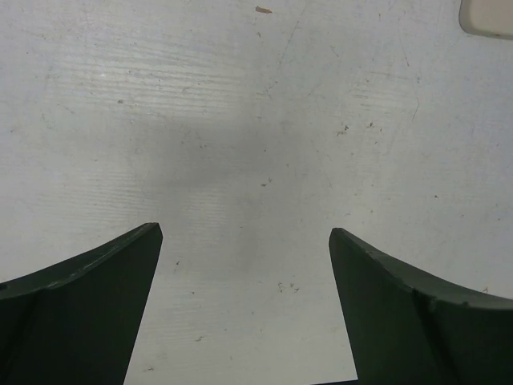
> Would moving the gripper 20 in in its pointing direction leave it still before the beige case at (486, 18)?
No.
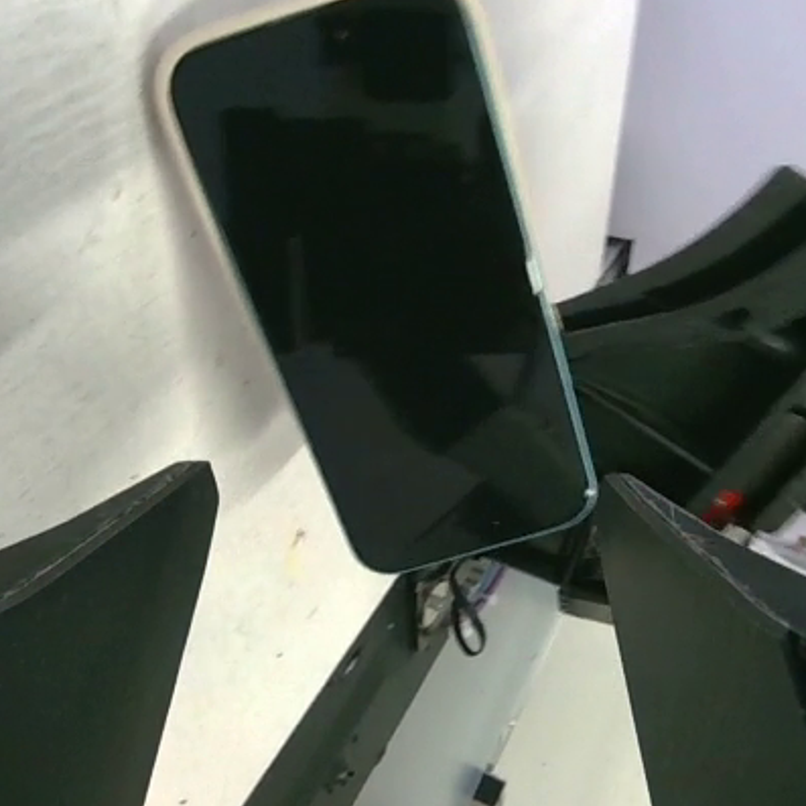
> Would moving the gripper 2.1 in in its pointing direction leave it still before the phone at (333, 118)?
Yes.
